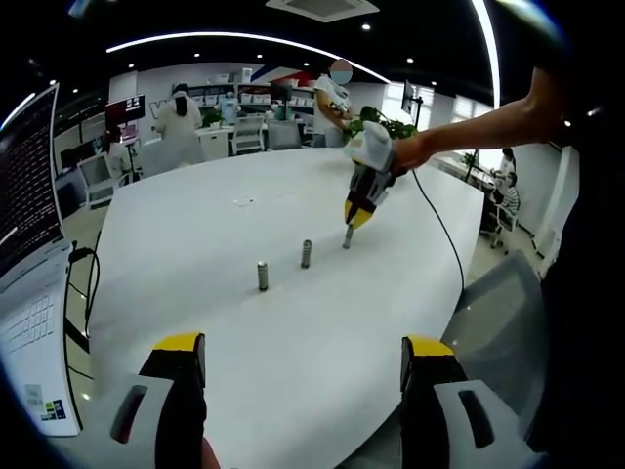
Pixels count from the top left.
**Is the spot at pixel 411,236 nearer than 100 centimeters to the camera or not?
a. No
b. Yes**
b. Yes

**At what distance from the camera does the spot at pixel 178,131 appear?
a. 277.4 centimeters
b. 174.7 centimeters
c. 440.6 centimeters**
b. 174.7 centimeters

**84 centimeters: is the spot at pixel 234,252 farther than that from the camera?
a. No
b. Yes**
a. No

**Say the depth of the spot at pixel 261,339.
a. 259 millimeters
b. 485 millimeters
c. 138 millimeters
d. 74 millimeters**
a. 259 millimeters

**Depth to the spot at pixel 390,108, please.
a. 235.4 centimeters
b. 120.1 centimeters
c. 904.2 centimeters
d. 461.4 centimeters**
d. 461.4 centimeters

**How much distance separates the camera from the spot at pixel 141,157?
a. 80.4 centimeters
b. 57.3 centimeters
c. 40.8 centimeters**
a. 80.4 centimeters

